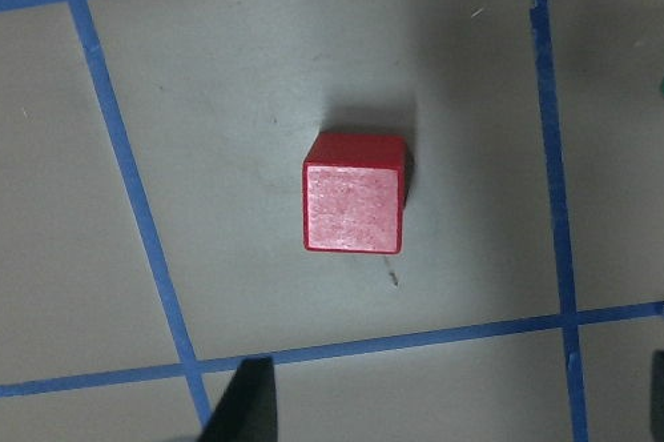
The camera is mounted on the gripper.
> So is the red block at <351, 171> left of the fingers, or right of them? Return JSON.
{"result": "left"}
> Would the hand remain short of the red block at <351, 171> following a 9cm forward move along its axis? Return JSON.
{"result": true}
